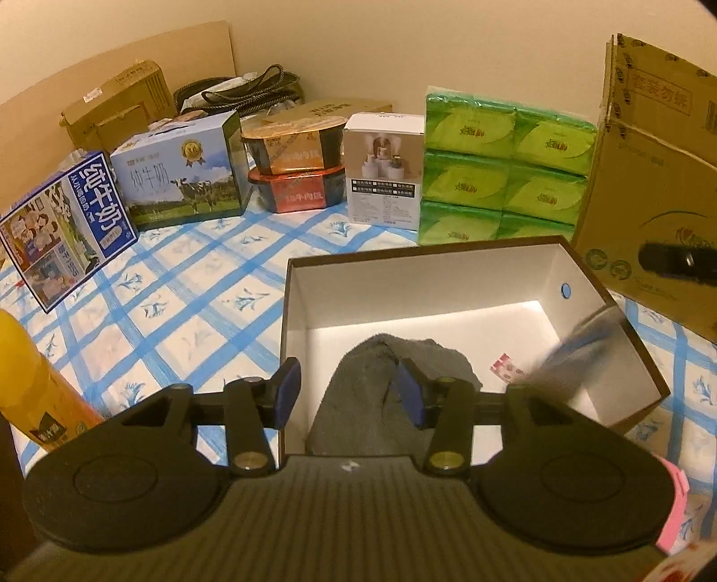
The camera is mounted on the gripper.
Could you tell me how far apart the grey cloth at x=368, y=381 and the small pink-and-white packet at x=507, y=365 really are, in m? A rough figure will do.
0.18 m
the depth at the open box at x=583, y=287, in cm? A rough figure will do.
The camera is 33 cm from the open box at x=583, y=287.
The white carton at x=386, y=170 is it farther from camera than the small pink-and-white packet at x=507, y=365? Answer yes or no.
yes
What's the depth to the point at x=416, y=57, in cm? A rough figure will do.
90 cm.
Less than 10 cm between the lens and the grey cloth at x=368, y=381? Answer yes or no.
no
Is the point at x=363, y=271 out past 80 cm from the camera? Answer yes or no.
no
